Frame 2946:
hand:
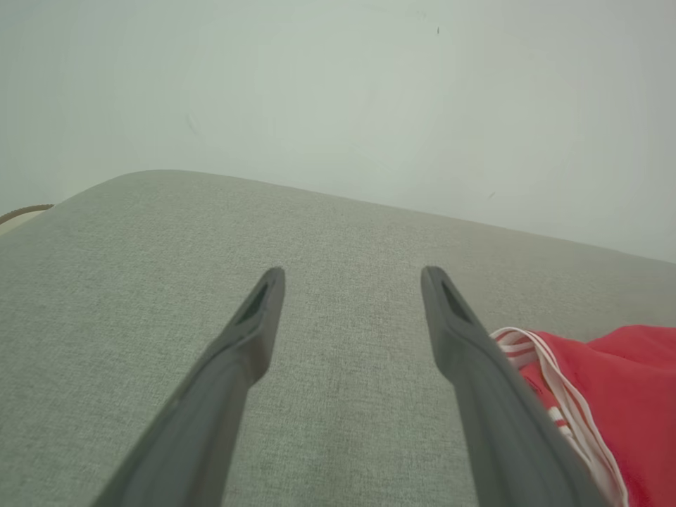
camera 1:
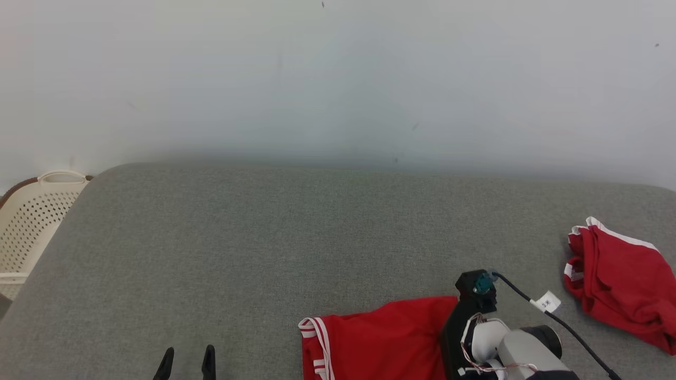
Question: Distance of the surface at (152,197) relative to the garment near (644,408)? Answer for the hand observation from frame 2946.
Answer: 46.7 centimeters.

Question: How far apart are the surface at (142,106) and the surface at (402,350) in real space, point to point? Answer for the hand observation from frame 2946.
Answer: 63.3 centimeters.

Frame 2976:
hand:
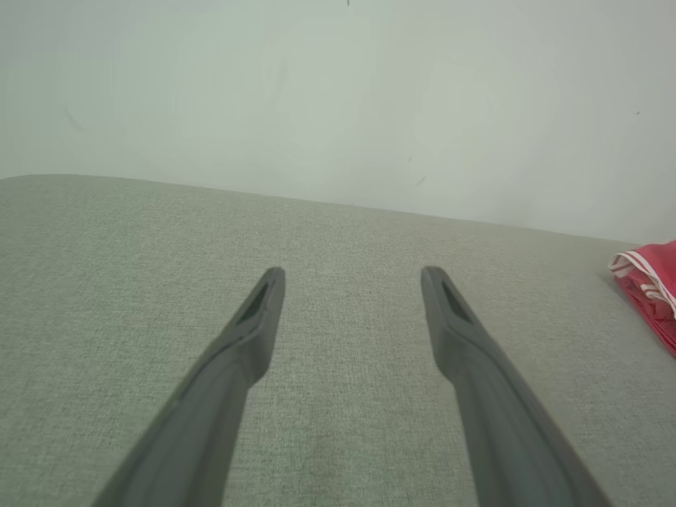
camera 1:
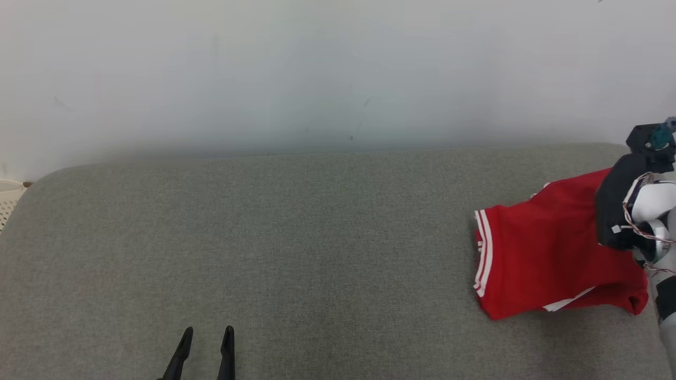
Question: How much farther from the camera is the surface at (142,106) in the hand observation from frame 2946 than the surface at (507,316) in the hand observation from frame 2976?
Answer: 32.7 centimeters.

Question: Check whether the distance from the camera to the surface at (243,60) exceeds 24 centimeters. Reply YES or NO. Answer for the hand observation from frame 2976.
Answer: YES.

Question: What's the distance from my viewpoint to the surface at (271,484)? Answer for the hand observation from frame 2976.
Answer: 16.1 centimeters.

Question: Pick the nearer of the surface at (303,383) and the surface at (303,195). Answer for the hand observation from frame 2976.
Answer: The surface at (303,383).

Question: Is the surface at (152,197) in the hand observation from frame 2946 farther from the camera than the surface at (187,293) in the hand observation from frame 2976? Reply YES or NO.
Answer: YES.

